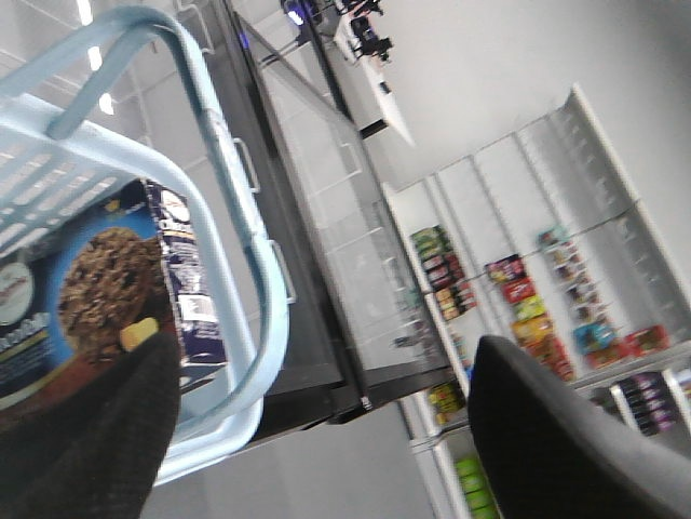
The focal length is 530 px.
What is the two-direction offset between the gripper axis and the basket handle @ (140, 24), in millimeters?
left: 79 and up: 72
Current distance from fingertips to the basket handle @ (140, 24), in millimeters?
181
